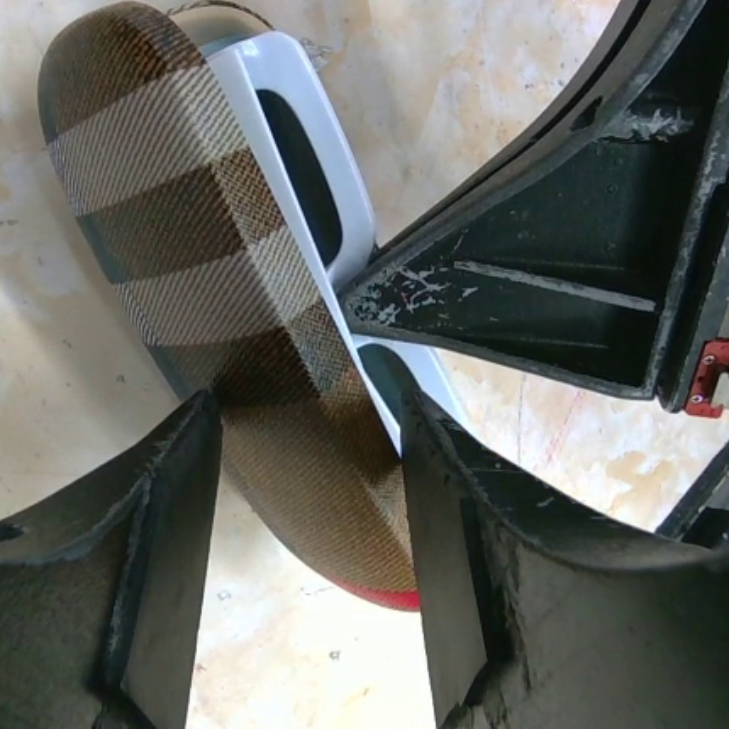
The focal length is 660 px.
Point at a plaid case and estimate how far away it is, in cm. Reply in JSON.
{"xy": [172, 202], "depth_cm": 12.5}
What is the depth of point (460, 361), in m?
0.254
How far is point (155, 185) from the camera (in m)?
0.125
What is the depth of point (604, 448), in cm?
30.1
